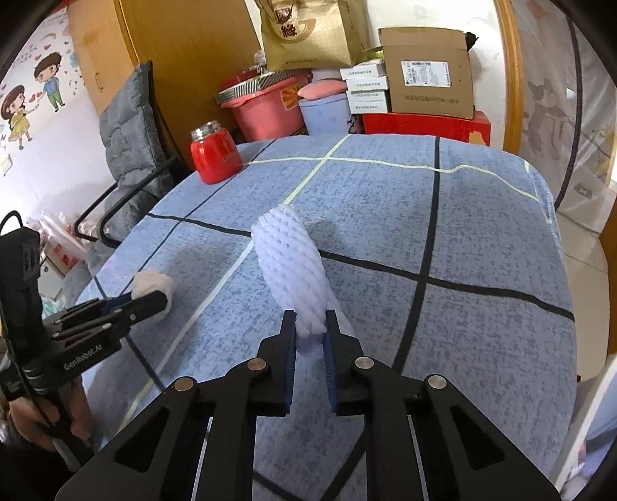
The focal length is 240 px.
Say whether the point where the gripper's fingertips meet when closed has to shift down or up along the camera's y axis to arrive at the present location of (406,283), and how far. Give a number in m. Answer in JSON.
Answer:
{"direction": "up", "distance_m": 0.020}

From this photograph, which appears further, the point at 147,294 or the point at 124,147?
the point at 124,147

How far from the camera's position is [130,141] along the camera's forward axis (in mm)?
421

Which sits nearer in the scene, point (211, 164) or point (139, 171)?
point (211, 164)

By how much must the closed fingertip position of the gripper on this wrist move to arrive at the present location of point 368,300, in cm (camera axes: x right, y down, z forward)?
(4.0, -0.9, 2.4)

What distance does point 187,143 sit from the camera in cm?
63.0

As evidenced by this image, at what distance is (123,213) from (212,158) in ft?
0.930

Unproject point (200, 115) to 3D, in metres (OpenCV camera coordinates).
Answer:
(-0.358, -0.485, 0.631)

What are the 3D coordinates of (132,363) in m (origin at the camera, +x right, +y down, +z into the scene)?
(-0.159, 0.095, 0.158)

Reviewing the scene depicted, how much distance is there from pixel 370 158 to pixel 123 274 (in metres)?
0.382

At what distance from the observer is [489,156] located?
233 mm

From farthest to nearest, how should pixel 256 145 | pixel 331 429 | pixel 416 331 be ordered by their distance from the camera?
pixel 256 145
pixel 416 331
pixel 331 429

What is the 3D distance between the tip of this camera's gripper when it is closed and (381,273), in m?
0.069

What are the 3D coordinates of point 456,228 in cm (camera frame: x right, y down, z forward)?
(12.6, -2.6, 17.1)

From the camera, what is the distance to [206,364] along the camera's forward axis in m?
0.147

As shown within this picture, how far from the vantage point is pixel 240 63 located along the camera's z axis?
26.21 inches

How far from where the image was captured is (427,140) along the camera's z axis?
0.297m

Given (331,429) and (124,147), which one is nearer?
(331,429)

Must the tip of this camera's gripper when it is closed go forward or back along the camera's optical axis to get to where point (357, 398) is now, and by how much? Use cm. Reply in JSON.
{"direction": "back", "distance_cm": 6.4}

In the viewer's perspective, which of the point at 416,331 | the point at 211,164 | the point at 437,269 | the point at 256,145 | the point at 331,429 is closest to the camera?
the point at 331,429

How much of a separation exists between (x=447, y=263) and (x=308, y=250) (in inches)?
4.04

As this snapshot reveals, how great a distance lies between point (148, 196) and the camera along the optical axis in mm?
461

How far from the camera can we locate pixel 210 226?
0.894 ft

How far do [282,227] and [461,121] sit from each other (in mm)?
634

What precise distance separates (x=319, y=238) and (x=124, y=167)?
0.704 meters

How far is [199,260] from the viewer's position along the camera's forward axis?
232 mm

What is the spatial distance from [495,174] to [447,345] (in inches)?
9.00
